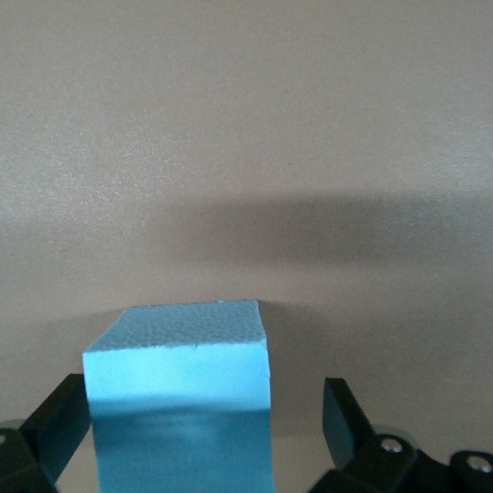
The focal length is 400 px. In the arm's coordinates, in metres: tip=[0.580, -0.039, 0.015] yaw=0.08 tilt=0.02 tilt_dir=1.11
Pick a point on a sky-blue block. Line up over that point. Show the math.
Sky-blue block: pixel (178, 374)
Spot straight below the gripper: (207, 401)
Error right in the picture ≈ -0.006 m
Error up in the picture ≈ 0.027 m
Picture right, in the arm's axes = (cos(yaw), sin(yaw)) = (cos(0.08), sin(0.08)) = (0.997, 0.080)
Picture up, in the arm's axes = (-sin(yaw), cos(yaw)) = (-0.080, 0.997)
Move = error right × picture right + error up × picture up = -0.006 × (0.997, 0.080) + 0.027 × (-0.080, 0.997) = (-0.008, 0.026) m
Goal = tip + move = (0.580, -0.039) + (-0.008, 0.026) = (0.572, -0.013) m
Distance to move = √((-0.008)² + 0.026²) = 0.027 m
Lined up to begin with (within 0.02 m)? 0.027 ≥ 0.02, so no
